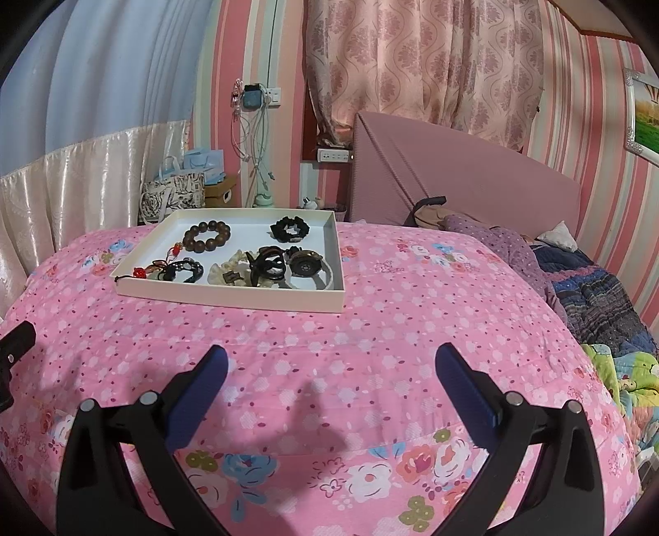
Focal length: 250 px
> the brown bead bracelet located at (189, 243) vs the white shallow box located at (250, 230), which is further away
the white shallow box
